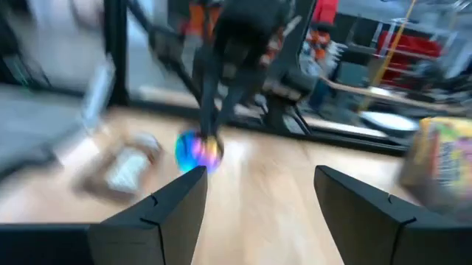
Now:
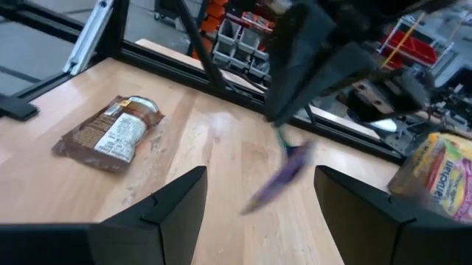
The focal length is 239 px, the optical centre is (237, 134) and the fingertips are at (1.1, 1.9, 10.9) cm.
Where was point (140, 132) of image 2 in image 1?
[145, 168]
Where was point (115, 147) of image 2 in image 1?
[125, 183]
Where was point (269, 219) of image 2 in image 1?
[270, 224]
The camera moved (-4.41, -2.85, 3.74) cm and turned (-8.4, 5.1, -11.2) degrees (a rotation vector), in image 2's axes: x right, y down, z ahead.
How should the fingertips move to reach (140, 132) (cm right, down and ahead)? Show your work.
Same point in image 1: (145, 168)
Lens distortion: small
Without the rotation = (145, 168) rotated by (8.4, -5.1, 11.2) degrees = (119, 112)
Shift in x = 119 − 140 = -21 px
Pixels from centre = 119 − 237 = -118 px
Depth = (focal length × move right − pixels from centre × move ahead) ÷ shift = (239 × (-4.41) − (-118) × 3.74) ÷ (-21) = (-1053.99 − (-441.32)) ÷ (-21) = -612.67 ÷ (-21) = 29.2 cm
Right of the camera = (x − centre x) × depth ÷ focal length = (140 − 237) × 29.2 ÷ 239 = -11.9 cm
Down from the camera = (y − centre y) × depth ÷ focal length = (132 − 134) × 29.2 ÷ 239 = -0.2 cm
Offset = (right, down, depth) − fingertips = (-11.9, -0.2, 29.2) − (1.1, 1.9, 10.9) = (-13.0, -2.1, 18.3) cm
Between the fingers? no
